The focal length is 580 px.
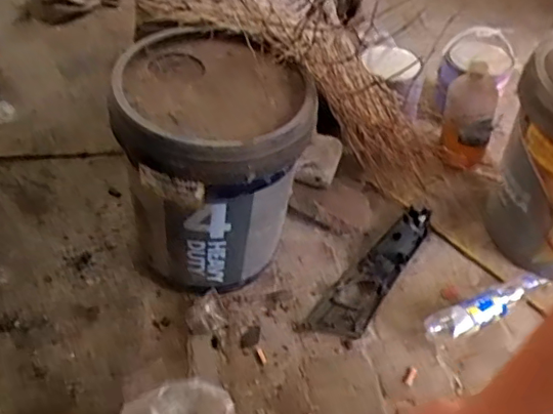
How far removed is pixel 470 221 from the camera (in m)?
1.18

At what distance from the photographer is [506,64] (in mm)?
1275

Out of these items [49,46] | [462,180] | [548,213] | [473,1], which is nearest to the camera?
[548,213]

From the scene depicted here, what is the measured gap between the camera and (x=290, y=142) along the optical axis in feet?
2.61

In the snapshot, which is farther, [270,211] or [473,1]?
[473,1]

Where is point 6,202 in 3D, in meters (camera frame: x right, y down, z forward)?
(-0.511, -0.009, 1.100)

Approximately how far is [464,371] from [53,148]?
3.002 feet

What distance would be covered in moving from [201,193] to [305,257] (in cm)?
34.2

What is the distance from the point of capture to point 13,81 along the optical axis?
4.216ft

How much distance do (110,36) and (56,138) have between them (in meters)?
0.32

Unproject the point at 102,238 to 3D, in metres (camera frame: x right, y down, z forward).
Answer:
(-0.318, 0.057, 1.064)

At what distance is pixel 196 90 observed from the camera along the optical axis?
83.6 centimetres

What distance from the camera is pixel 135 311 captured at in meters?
0.98

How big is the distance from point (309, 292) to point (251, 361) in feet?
0.54

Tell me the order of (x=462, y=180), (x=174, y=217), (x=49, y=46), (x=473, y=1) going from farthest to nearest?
(x=473, y=1) → (x=49, y=46) → (x=462, y=180) → (x=174, y=217)

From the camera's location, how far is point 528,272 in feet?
3.56

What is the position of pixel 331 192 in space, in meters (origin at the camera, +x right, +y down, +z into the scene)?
(0.106, -0.029, 1.125)

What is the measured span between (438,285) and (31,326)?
0.71 metres

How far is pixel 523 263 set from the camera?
1.09 m

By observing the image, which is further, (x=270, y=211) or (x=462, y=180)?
(x=462, y=180)

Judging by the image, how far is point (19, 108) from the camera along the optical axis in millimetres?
1269

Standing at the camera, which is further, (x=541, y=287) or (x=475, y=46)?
(x=475, y=46)

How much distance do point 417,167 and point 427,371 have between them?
1.372ft
